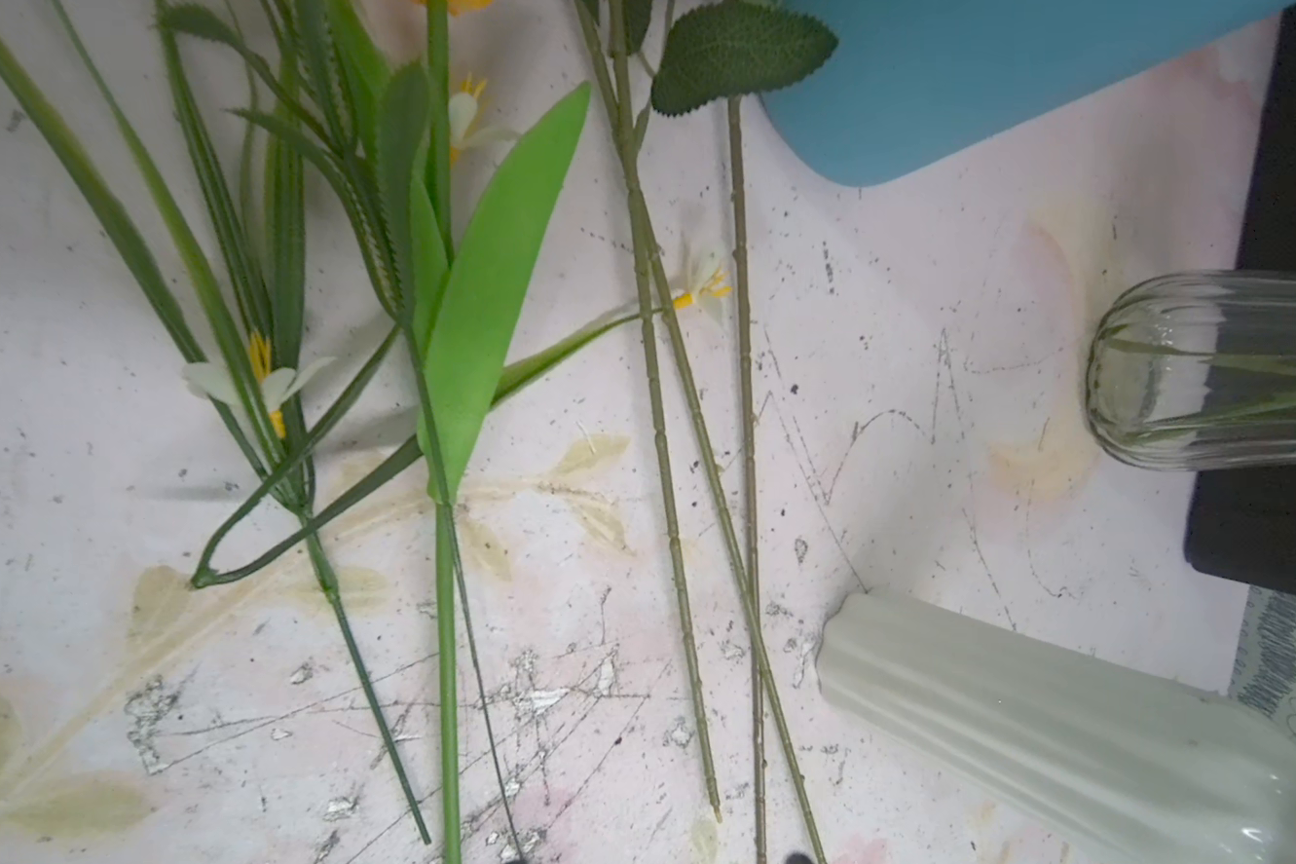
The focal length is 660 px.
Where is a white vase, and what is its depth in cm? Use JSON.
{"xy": [1167, 778], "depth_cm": 18.2}
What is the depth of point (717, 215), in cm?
23.8
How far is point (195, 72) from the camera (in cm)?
15.7
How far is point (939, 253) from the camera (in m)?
0.301
